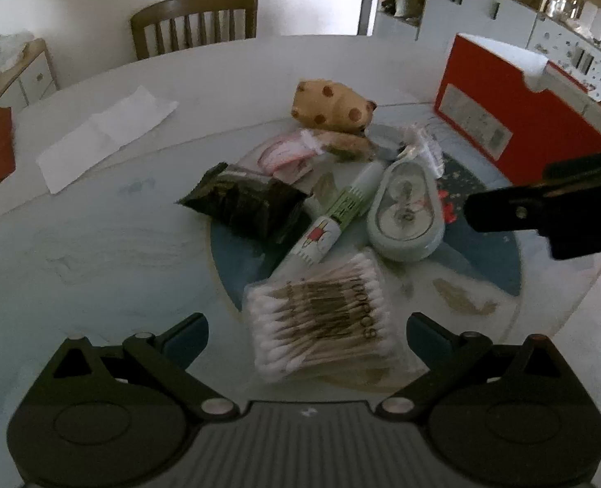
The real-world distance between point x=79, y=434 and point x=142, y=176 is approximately 23.7 centimeters.
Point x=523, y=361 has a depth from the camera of 6.5 centimeters.
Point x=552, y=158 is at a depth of 20.5 centimeters.
